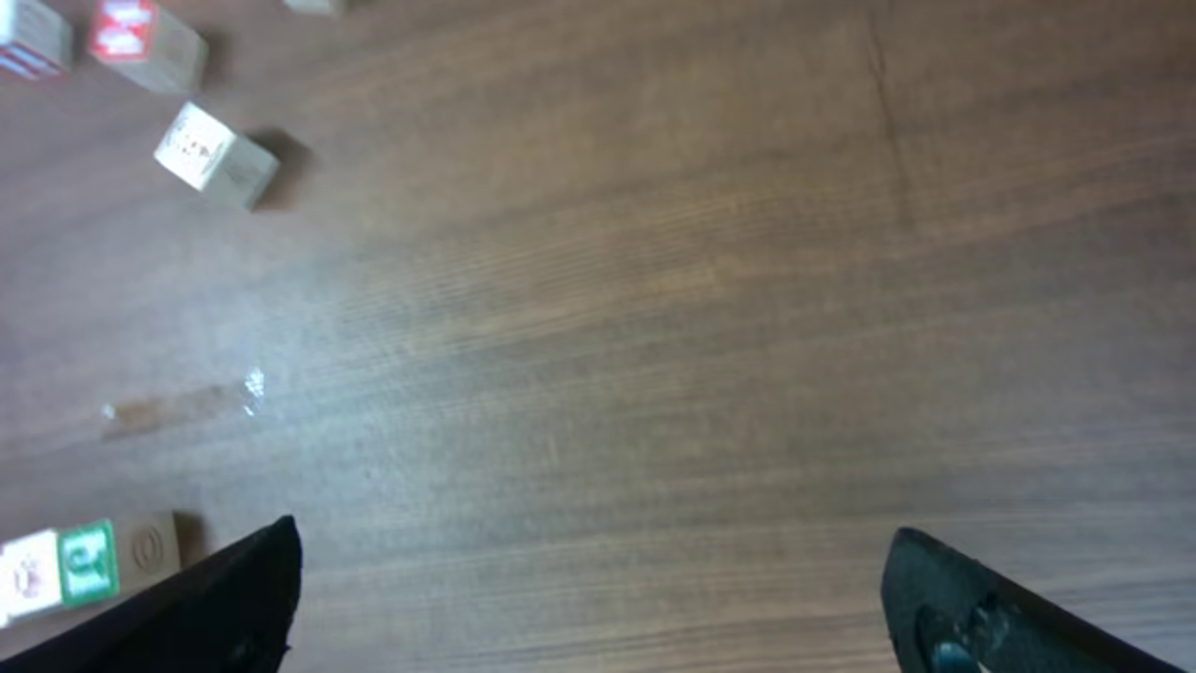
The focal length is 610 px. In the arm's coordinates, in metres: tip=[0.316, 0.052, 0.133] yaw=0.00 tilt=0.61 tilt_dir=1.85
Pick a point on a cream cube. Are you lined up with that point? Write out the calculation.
Cream cube: at (34, 30)
Spot straight below the gripper: (663, 483)
Gap right in the image ≈ -0.330 m
Gap up in the image ≈ 0.227 m
Image right, in the arm's axes = (cos(yaw), sin(yaw)) = (cos(0.00), sin(0.00)) = (1.000, 0.000)
Image up, in the arm's axes = (-sin(yaw), cos(yaw)) = (0.000, 1.000)
Move = gap right × image right + gap up × image up = -0.330 × (1.000, 0.000) + 0.227 × (0.000, 1.000) = (-0.330, 0.227) m
Goal = tip + move = (0.316, 0.052) + (-0.330, 0.227) = (-0.014, 0.279) m
Distance to move = √((-0.330)² + 0.227²) = 0.401 m
Lined up (within 0.02 m)? 0.401 ≥ 0.02, so no
